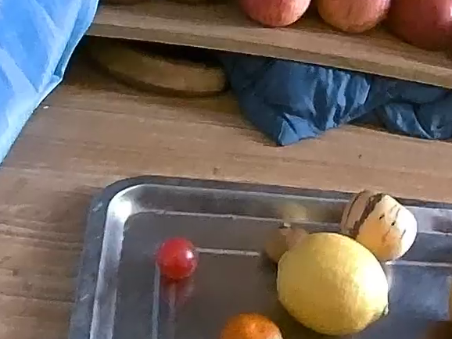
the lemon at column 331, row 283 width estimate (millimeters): 60
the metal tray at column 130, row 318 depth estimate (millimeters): 331
